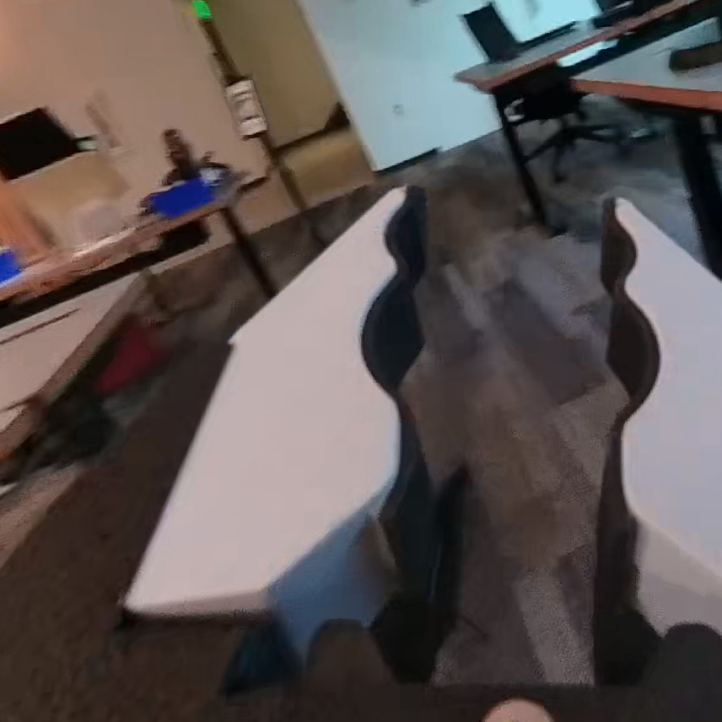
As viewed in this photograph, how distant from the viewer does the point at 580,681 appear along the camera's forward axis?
46.21 inches

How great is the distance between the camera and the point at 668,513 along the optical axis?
2.68 inches

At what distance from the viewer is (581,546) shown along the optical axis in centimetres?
140.8

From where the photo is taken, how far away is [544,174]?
379.9cm

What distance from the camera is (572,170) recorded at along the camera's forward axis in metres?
3.610

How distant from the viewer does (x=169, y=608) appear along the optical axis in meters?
0.071

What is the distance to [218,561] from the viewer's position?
7.4cm

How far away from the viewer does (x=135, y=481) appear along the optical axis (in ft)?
0.273

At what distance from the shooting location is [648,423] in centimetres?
7.7
